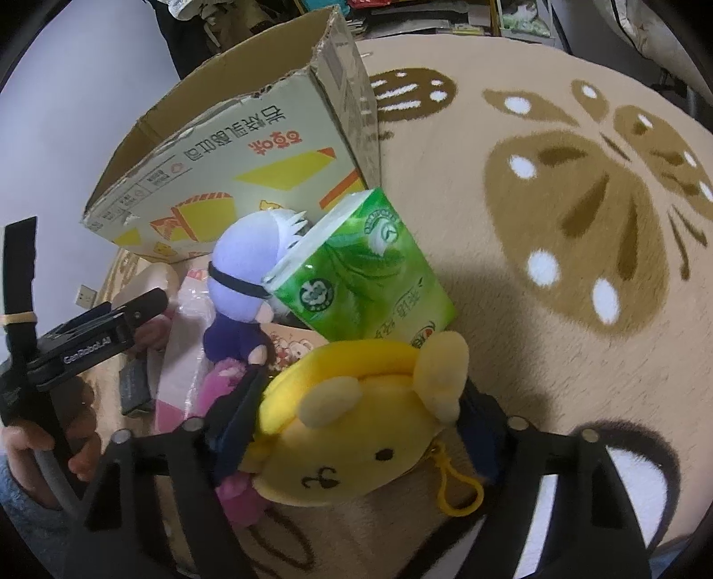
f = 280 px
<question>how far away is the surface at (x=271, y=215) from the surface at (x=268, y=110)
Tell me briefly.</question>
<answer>Looks like 6 cm.</answer>
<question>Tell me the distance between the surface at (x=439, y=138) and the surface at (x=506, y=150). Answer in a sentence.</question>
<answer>My estimate is 5 cm.</answer>
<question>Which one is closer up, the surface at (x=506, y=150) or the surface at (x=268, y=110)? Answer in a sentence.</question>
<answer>The surface at (x=268, y=110) is nearer.</answer>
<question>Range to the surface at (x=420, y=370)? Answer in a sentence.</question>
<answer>That's 8 cm.</answer>
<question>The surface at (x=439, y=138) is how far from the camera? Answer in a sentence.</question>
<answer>That's 18 cm.</answer>
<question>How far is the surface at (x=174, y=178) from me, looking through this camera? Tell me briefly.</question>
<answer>Looks like 12 cm.</answer>
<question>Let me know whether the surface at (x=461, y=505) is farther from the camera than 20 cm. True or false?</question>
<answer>False.</answer>
